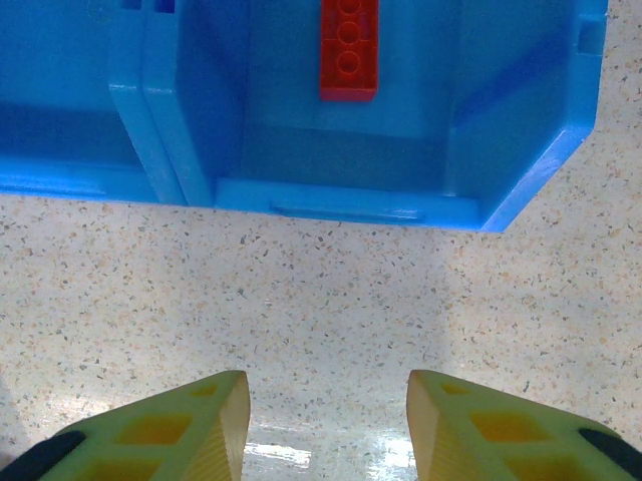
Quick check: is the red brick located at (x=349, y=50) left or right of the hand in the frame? right
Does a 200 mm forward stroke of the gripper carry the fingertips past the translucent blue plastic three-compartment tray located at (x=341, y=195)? yes
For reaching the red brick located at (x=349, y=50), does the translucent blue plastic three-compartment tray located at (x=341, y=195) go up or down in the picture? up
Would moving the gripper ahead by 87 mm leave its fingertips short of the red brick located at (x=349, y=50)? yes
